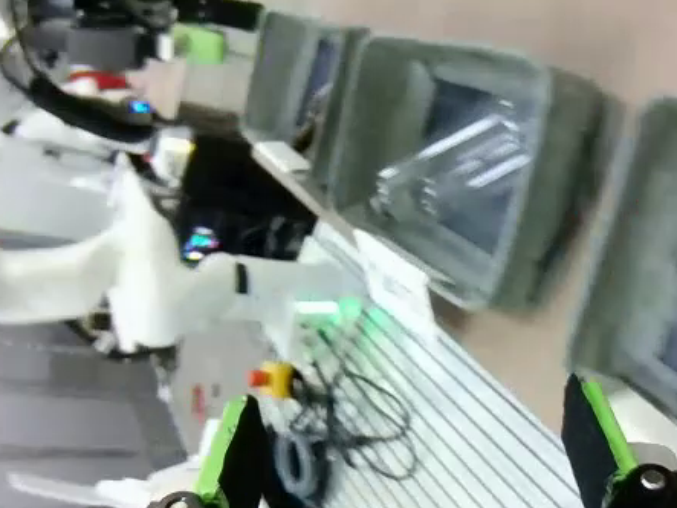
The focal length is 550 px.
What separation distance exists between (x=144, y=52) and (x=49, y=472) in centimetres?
381.2

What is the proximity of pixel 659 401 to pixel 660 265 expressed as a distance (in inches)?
4.21

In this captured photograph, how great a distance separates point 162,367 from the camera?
4607 mm

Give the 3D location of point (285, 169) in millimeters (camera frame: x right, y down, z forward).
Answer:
(-78, -122, 798)

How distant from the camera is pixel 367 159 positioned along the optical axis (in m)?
0.67

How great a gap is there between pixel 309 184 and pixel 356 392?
0.40 m

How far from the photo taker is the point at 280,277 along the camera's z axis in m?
1.00

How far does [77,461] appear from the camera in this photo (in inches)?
135.23

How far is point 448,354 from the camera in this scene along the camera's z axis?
78.8 cm

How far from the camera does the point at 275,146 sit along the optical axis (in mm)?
868

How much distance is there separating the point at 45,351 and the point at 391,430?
4.02m

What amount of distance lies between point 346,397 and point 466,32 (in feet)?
2.13

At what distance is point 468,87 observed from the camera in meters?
0.61

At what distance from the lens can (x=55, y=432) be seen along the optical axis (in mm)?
3517

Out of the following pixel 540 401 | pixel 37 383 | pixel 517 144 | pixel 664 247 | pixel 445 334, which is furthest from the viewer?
pixel 37 383

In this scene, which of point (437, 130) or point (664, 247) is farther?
point (437, 130)

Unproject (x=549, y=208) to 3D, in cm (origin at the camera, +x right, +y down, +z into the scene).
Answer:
(17.5, -3.9, 44.2)

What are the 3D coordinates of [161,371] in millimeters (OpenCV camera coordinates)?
(-1517, 974, 4517)

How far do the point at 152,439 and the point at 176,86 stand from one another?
9.691 ft

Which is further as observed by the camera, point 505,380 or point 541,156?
point 505,380

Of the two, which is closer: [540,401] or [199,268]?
[540,401]

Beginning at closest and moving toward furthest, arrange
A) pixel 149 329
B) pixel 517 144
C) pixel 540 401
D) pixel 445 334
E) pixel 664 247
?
pixel 664 247 < pixel 540 401 < pixel 517 144 < pixel 445 334 < pixel 149 329

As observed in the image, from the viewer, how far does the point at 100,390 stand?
4014 mm
